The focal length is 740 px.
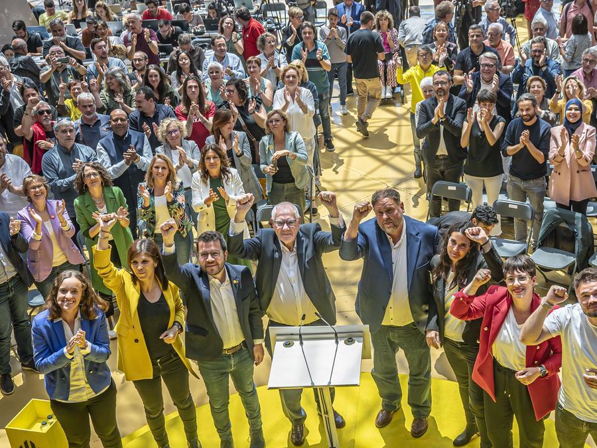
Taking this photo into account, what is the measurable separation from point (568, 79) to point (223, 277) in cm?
431

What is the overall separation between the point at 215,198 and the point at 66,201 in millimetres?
1756

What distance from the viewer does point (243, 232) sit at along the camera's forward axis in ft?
15.1

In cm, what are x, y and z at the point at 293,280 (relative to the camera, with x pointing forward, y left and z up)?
(433, 3, -33)

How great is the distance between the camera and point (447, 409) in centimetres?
496

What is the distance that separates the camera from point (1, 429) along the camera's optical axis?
5284 mm

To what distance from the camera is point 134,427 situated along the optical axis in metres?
5.19

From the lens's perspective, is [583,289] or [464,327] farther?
[464,327]

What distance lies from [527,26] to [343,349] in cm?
1060

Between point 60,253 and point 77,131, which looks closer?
point 60,253

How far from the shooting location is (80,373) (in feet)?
13.5

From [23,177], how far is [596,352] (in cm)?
480

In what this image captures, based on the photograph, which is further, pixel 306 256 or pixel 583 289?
pixel 306 256

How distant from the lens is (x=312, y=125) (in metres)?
7.59

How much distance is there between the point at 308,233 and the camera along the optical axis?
437 centimetres

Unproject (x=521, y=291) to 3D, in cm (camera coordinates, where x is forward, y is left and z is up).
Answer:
(363, -111, -34)

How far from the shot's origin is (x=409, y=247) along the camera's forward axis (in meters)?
4.25

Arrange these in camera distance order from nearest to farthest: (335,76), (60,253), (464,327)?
(464,327)
(60,253)
(335,76)

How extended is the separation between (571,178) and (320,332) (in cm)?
327

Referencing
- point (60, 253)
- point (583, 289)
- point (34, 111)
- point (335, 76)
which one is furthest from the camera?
point (335, 76)

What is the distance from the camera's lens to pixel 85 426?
170 inches

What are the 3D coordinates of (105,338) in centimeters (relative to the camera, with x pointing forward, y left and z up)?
(421, 109, -65)

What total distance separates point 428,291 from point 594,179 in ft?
9.65
